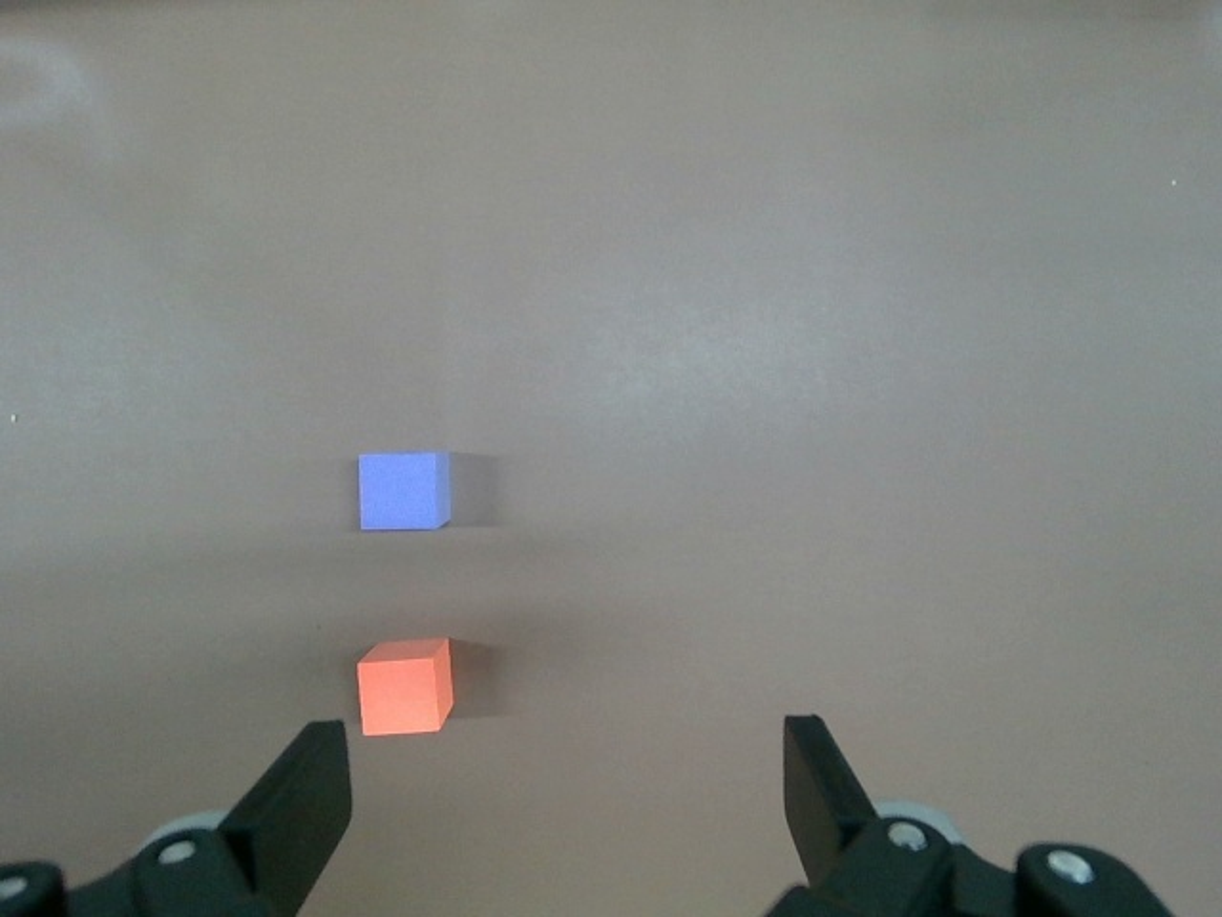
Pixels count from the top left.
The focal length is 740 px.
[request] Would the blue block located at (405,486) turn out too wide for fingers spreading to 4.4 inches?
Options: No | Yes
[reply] No
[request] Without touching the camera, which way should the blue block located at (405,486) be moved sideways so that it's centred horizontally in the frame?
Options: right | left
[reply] right
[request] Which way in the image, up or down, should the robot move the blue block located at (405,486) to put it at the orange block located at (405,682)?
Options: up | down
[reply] down
